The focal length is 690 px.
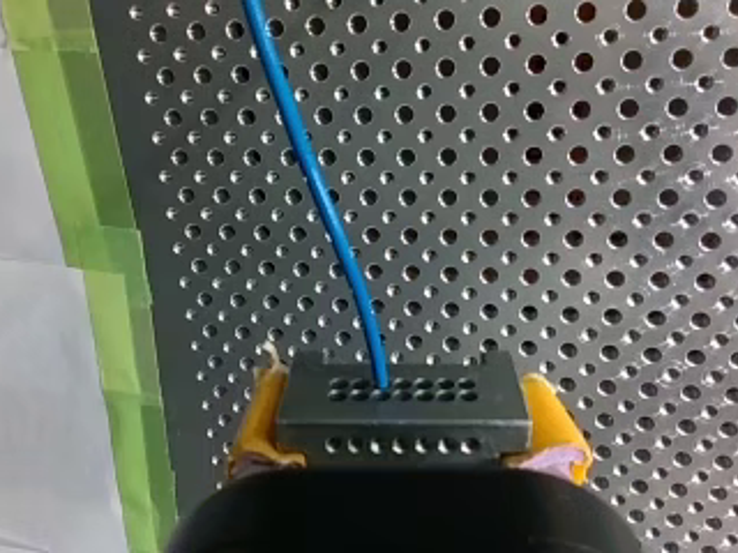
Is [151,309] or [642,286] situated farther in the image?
[151,309]

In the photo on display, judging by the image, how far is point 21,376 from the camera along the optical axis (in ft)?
1.512

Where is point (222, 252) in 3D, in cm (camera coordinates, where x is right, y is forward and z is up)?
(-8.0, 38.2, 1.3)

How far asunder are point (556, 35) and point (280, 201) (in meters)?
0.155

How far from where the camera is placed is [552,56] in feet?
1.001

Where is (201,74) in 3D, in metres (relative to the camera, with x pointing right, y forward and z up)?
(-0.082, 0.349, 0.099)

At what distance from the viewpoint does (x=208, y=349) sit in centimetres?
40.9

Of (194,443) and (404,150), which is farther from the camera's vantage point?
(194,443)

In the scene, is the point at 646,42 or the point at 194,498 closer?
the point at 646,42

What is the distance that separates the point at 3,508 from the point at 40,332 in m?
0.175

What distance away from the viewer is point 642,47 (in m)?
0.295

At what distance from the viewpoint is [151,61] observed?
352 millimetres

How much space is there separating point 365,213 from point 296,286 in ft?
0.195

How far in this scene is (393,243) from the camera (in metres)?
0.355

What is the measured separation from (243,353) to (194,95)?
5.70 inches

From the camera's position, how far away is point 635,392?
1.157 feet

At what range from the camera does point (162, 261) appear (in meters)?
0.394
